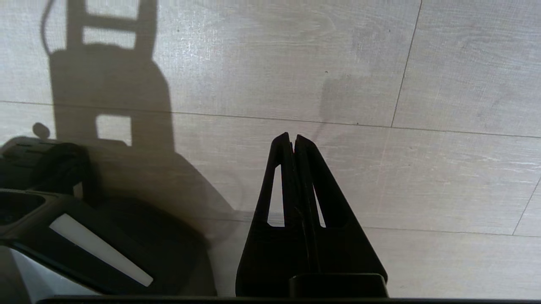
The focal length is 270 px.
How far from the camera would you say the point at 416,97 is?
42.7 cm

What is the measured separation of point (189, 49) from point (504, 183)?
1.922 ft

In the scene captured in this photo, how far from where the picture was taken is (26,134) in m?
0.447

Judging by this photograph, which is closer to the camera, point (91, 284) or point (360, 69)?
point (91, 284)

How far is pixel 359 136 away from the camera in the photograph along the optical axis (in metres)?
0.451

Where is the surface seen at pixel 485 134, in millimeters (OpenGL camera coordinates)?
(360, 33, -449)

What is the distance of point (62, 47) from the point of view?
0.399 metres

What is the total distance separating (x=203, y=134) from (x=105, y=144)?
16.7cm

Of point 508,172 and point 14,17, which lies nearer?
point 14,17

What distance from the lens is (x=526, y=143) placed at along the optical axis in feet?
1.493

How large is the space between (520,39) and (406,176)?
0.847 feet

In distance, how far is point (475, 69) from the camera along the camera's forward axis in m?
0.410

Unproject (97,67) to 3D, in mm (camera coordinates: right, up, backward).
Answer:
(-260, 130, -410)

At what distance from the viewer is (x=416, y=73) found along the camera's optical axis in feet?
1.355

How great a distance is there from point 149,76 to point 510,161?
62.0 centimetres

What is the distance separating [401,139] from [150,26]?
426mm

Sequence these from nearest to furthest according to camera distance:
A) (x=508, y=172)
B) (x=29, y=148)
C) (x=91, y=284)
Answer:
(x=91, y=284) → (x=29, y=148) → (x=508, y=172)

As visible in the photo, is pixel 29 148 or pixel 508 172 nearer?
pixel 29 148

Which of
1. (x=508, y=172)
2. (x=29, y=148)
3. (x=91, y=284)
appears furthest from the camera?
(x=508, y=172)

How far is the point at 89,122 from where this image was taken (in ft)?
1.448

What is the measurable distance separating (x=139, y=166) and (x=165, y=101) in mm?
128

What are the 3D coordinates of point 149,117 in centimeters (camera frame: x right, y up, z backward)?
(-19.4, 5.9, -43.9)

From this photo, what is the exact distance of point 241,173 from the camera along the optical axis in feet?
1.563
